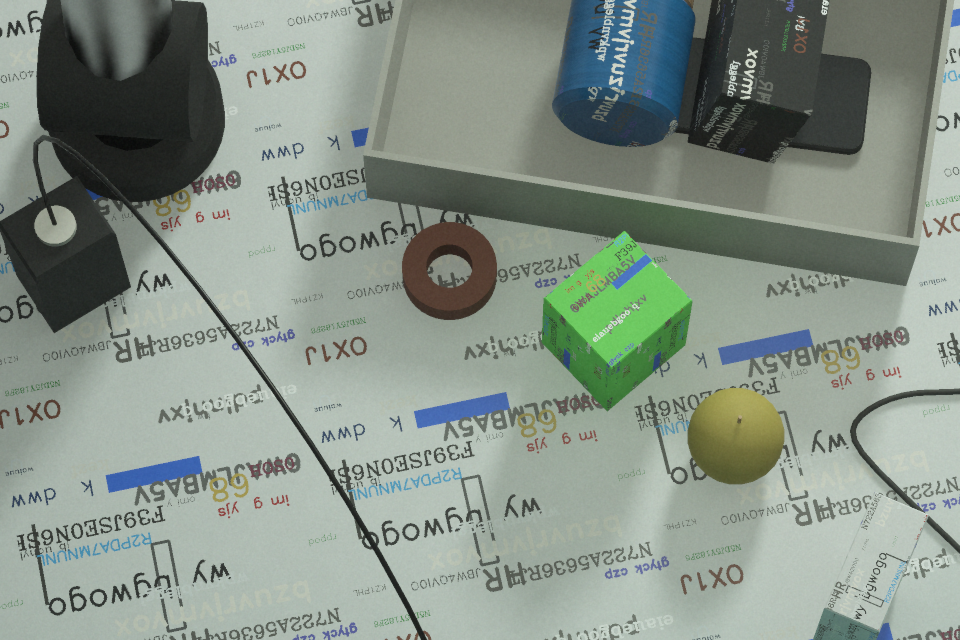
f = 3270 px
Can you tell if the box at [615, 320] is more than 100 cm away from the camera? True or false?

true

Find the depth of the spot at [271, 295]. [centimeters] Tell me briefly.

The distance between the lens and the spot at [271, 295] is 226 cm.

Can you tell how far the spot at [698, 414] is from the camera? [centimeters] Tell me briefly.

In camera coordinates, the spot at [698, 414] has a depth of 218 cm.

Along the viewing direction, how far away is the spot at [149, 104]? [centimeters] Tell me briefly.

The distance between the lens and the spot at [149, 104] is 218 cm.

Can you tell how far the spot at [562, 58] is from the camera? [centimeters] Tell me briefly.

Seen from the camera, the spot at [562, 58] lies at a depth of 226 cm.

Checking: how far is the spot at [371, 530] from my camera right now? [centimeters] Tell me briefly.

From the lens, the spot at [371, 530] is about 220 cm away.

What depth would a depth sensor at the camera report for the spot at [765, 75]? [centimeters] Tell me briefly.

Looking through the camera, the spot at [765, 75] is about 221 cm away.

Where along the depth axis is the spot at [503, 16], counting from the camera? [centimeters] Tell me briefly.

Relative to the camera, the spot at [503, 16] sits at a depth of 233 cm.

